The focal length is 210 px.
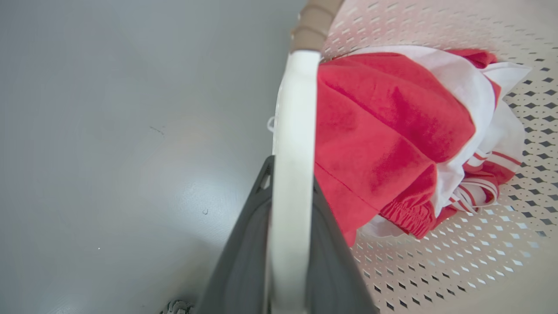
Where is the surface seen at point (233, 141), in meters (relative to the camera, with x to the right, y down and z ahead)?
(-0.068, -0.012, 0.318)

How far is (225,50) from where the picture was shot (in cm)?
28.1

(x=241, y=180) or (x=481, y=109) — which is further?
(x=241, y=180)

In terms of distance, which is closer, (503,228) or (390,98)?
(390,98)

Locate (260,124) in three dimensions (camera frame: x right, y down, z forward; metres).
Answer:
(-0.028, -0.036, 0.316)

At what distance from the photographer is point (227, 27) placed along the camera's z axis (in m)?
0.275

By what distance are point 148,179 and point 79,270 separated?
7.94 inches

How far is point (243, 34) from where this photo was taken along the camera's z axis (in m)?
0.281

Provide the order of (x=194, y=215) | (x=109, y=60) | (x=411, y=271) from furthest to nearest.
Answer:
(x=194, y=215)
(x=109, y=60)
(x=411, y=271)

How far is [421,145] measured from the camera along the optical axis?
14.2 cm

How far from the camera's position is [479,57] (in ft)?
0.514

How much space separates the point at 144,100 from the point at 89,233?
0.226 meters

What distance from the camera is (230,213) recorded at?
1.153 feet

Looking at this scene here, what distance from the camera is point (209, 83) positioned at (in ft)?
0.947

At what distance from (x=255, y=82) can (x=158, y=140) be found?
0.159 metres

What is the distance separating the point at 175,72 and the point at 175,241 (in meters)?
0.267

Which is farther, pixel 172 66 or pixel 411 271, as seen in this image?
pixel 172 66

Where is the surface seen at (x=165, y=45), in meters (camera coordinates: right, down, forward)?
(-0.145, -0.132, 0.266)

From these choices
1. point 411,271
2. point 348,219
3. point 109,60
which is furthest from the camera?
point 109,60

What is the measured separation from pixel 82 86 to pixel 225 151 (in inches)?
7.83

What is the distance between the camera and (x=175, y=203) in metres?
0.327

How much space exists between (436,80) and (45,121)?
16.83 inches

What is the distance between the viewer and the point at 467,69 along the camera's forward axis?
14.2cm
